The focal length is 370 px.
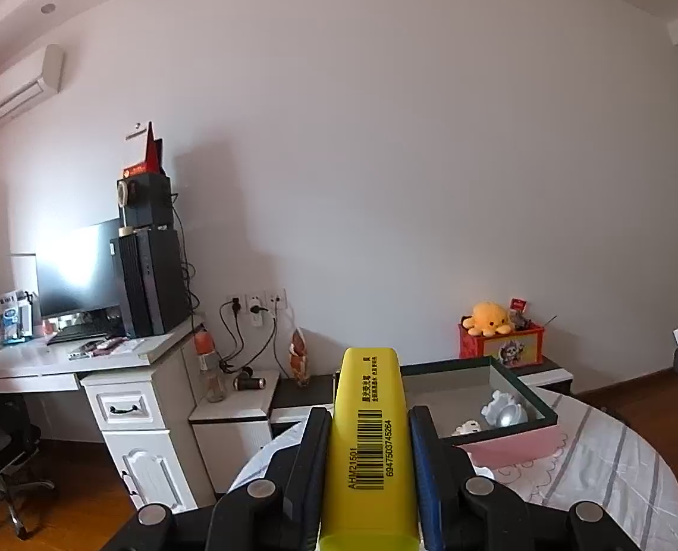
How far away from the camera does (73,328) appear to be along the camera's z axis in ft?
4.49

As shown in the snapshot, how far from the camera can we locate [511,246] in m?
1.51

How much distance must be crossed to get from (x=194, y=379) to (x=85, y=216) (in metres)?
0.98

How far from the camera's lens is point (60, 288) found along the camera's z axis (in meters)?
1.30

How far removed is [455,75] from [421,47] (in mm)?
200

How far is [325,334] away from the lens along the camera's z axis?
151.6 centimetres

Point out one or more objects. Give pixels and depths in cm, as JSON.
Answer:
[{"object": "yellow highlighter", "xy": [369, 485], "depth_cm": 8.0}, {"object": "round counter", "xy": [618, 485], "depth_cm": 26.8}, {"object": "pink box", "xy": [517, 444], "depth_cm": 36.2}]

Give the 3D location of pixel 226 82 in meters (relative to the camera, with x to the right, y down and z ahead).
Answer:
(-0.500, -0.862, 1.409)

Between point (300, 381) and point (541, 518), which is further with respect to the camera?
point (300, 381)

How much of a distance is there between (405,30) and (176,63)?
104.8cm

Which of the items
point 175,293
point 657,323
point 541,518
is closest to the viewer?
point 541,518

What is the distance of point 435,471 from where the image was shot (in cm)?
7.5

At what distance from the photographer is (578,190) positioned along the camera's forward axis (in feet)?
4.90

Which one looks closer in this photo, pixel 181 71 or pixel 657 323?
pixel 181 71

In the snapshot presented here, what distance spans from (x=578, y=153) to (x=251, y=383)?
1843 mm

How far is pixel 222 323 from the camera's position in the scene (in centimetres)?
148.4

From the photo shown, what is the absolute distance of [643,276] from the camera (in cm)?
154.2

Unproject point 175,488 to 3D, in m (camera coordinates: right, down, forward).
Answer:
(-0.582, 0.703, 1.013)
